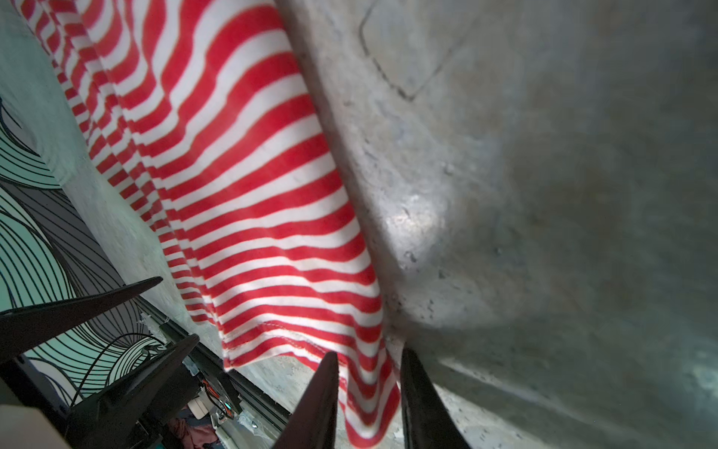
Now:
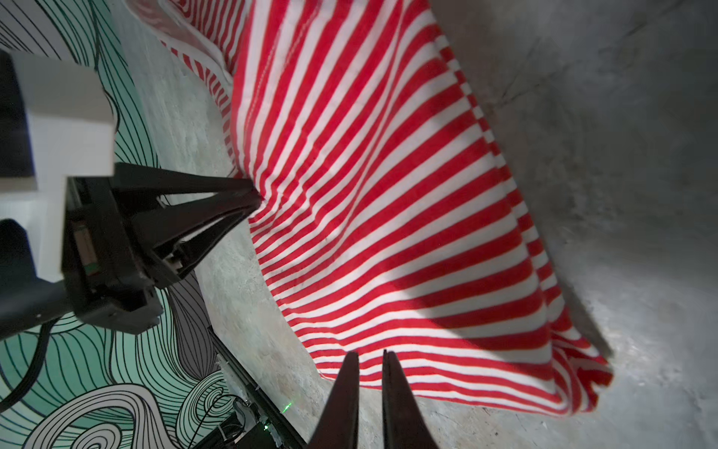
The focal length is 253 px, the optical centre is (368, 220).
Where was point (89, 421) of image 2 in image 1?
out of view
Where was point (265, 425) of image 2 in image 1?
[175, 357]
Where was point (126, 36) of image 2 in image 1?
out of view
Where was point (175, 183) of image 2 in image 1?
moved
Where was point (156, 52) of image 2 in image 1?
out of view
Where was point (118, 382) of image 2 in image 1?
out of view
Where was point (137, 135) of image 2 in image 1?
out of view
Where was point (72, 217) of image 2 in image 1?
out of view
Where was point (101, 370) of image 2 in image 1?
out of view
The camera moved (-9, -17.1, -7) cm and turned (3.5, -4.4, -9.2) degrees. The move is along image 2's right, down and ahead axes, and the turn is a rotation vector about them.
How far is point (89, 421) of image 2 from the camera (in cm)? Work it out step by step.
Match in image 1: out of view, so can't triangulate
Depth ~ 49.2 cm
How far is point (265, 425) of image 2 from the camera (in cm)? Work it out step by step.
Match in image 1: (175, 357)
Lens distortion: small, but non-square pixels can throw off triangulation
Depth ~ 42.7 cm
